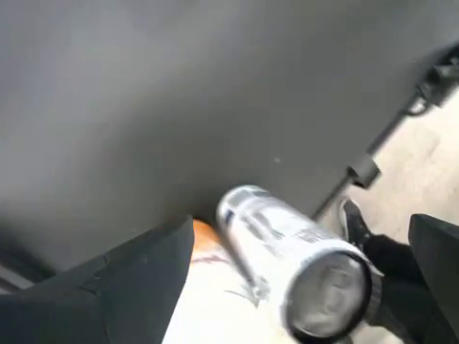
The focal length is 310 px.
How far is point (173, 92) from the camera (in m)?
0.252
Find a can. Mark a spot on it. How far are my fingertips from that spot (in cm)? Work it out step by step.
Where the fingertips would meet: at (300, 229), depth ≈ 11.0 cm
Can: at (309, 268), depth ≈ 14.8 cm
Forward = object depth − fingertip depth = 14.8 − 11.0 = 3.8 cm
Right of the fingertips ≈ 0.8 cm
Down from the fingertips ≈ 2.6 cm
Total distance = √(forward² + right² + down²) = √(3.8² + 0.8² + 2.6²) = 4.7 cm
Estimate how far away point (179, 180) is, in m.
0.266
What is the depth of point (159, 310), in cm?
8.7
